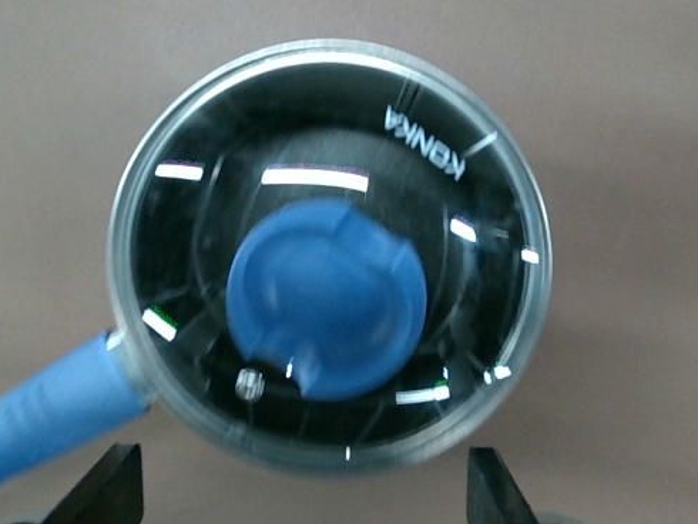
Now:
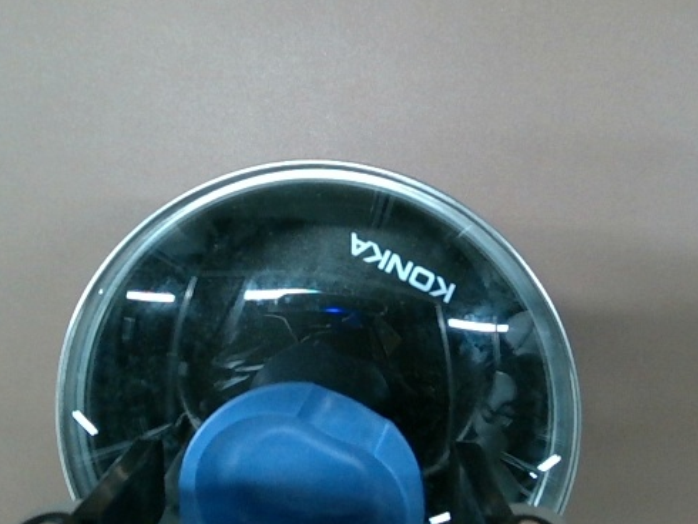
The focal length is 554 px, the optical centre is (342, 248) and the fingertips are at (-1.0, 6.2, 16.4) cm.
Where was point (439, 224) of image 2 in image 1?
[456, 112]
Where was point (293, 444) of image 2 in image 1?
[324, 257]
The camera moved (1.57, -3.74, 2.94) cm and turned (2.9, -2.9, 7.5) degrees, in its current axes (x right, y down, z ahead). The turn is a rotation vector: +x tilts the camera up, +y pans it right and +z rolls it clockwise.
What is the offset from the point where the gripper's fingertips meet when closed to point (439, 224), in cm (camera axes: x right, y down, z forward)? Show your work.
Match in image 1: (456, 112)
Lens distortion: small
Corrected for the turn = (456, 112) rotated by (-2.9, 2.9, -7.5) degrees = (467, 125)
Shift in y = 125 - 224 = -99 px
Pixels from centre = 125 - 248 = -123 px
Depth = (focal length * move down - pixels from centre * move ahead) / shift = (554 * (-3.74) - (-123) * 2.94) / (-99) = (-2071.96 - (-361.62)) / (-99) = -1710.34 / (-99) = 17.3 cm
Right of the camera = (x - centre x) * depth / focal length = (439 - 342) * 17.3 / 554 = 3.0 cm
Down from the camera = (y - centre y) * depth / focal length = (224 - 248) * 17.3 / 554 = -0.7 cm
Offset = (right, down, depth) - fingertips = (3.0, -0.7, 17.3) - (-1.0, 6.2, 16.4) = (4.0, -6.9, 0.9) cm
Between the fingers? no
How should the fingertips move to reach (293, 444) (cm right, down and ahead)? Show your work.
Match in image 1: (324, 257)
Lens distortion: small
Corrected for the turn = (324, 257) rotated by (-2.9, 2.9, -7.5) degrees = (355, 285)
Shift in y = 285 - 444 = -159 px
Pixels from centre = 285 - 248 = 37 px
Depth = (focal length * move down - pixels from centre * move ahead) / shift = (554 * (-3.74) - 37 * 2.94) / (-159) = (-2071.96 - 108.78) / (-159) = -2180.74 / (-159) = 13.7 cm
Right of the camera = (x - centre x) * depth / focal length = (293 - 342) * 13.7 / 554 = -1.2 cm
Down from the camera = (y - centre y) * depth / focal length = (444 - 248) * 13.7 / 554 = 4.8 cm
Offset = (right, down, depth) - fingertips = (-1.2, 4.8, 13.7) - (-1.0, 6.2, 16.4) = (-0.2, -1.4, -2.7) cm
Between the fingers? maybe
